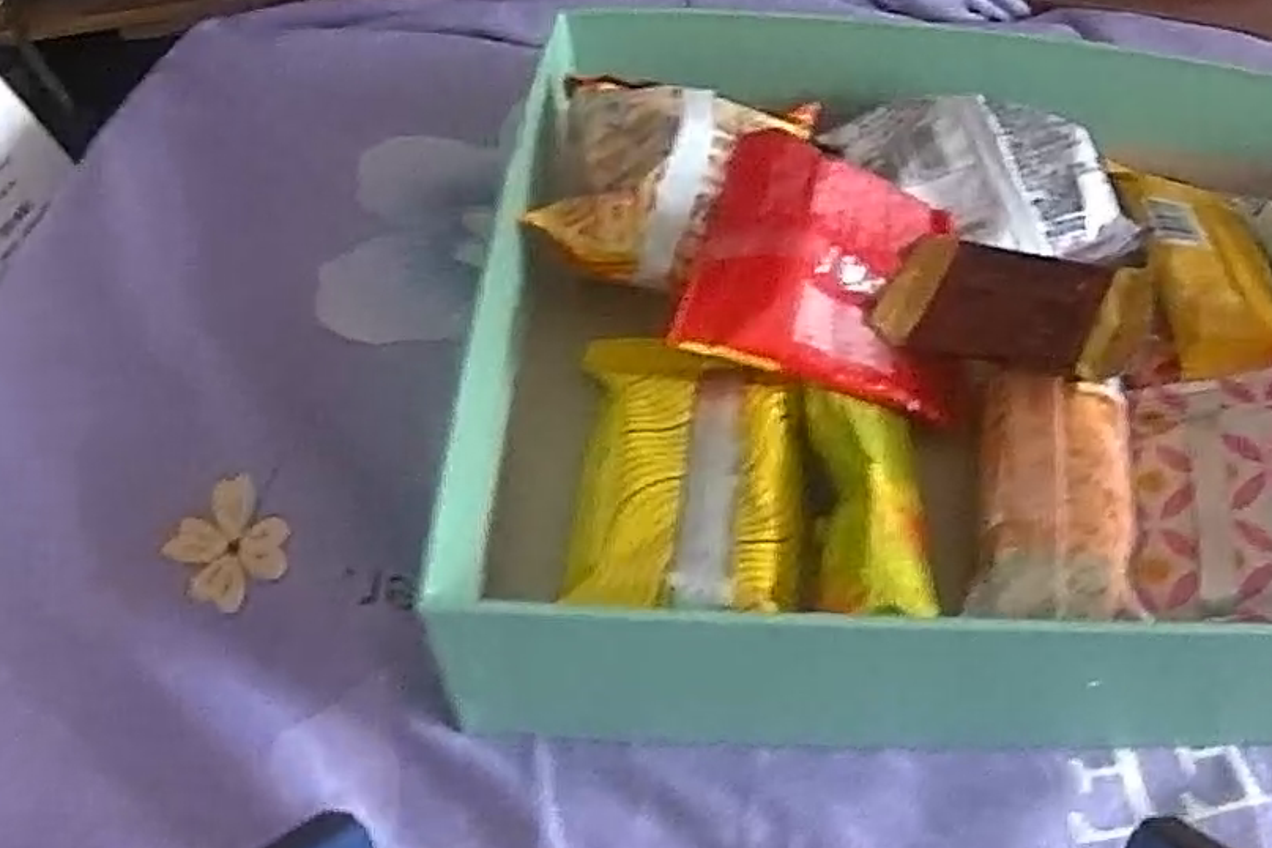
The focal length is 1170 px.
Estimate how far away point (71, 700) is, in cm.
26.7
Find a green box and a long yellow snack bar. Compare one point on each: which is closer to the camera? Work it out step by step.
Green box: at (524, 662), depth ~ 24.3 cm
Long yellow snack bar: at (691, 478), depth ~ 29.0 cm
Compare the depths: 24.3 < 29.0
Answer: green box
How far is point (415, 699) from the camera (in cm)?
27.5
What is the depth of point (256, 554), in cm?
29.6
